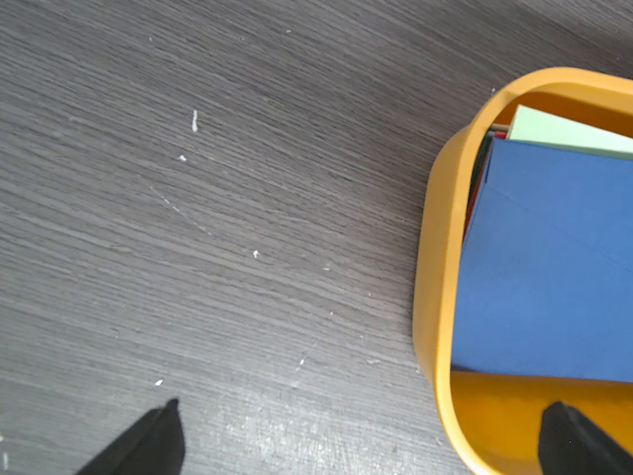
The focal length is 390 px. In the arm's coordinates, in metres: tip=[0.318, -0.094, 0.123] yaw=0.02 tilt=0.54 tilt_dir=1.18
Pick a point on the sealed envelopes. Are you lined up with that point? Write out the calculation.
Sealed envelopes: at (602, 286)
Where the gripper would land: (303, 322)
Gap right in the image ≈ 0.129 m
Gap up in the image ≈ 0.020 m
Image right, in the arm's axes = (cos(yaw), sin(yaw)) = (cos(0.02), sin(0.02)) = (1.000, 0.020)
Image up, in the arm's axes = (-sin(yaw), cos(yaw)) = (-0.020, 1.000)
Move = gap right × image right + gap up × image up = 0.129 × (1.000, 0.020) + 0.020 × (-0.020, 1.000) = (0.129, 0.023) m
Goal = tip + move = (0.318, -0.094) + (0.129, 0.023) = (0.447, -0.071) m
Length of the move = √(0.129² + 0.023²) = 0.131 m
Lined up (within 0.02 m)? 0.131 ≥ 0.02, so no
